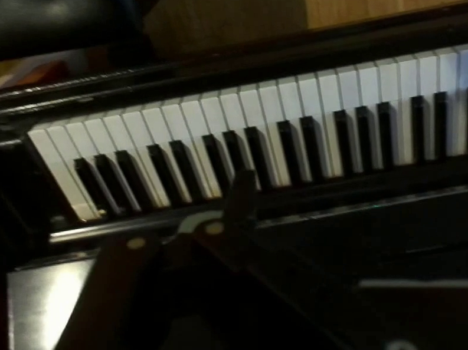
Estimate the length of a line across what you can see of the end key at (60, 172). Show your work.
Physical size: about 13.8 cm
Opposite edges: (34, 128), (87, 216)
Size in the image = sqrt((87 - 34)^2 + (216 - 128)^2) = 103 px
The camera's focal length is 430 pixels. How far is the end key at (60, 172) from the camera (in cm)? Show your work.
Distance = focal length * physical size / size in the image = 430 * 13.8 / 103 = 57.6 cm
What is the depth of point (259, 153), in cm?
55.0
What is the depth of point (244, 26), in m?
1.233
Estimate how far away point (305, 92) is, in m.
0.510
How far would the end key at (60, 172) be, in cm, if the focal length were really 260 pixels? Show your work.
Distance = focal length * physical size / size in the image = 260 * 13.8 / 103 = 34.8 cm
